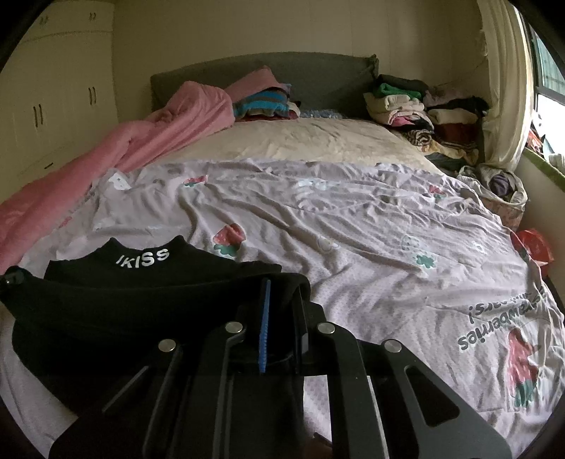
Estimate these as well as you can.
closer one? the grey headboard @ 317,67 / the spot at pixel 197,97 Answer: the spot at pixel 197,97
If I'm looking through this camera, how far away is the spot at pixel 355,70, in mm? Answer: about 1403 mm
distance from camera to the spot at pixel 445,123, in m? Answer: about 1.044 m
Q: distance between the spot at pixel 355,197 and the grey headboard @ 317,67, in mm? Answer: about 1691 mm
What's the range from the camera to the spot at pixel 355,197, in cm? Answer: about 40.4 cm
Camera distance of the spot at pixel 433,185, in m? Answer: about 0.443 m
